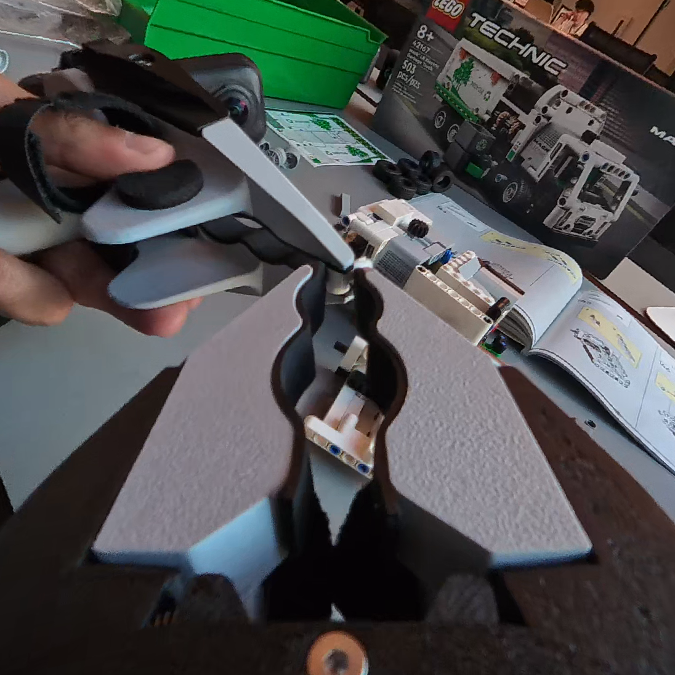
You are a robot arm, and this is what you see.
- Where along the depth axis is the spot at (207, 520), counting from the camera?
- 6.9 cm
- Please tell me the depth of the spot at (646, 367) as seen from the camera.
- 44.4 cm
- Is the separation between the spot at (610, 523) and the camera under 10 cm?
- Yes
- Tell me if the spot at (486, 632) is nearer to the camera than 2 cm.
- No
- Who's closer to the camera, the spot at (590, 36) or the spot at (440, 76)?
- The spot at (440, 76)
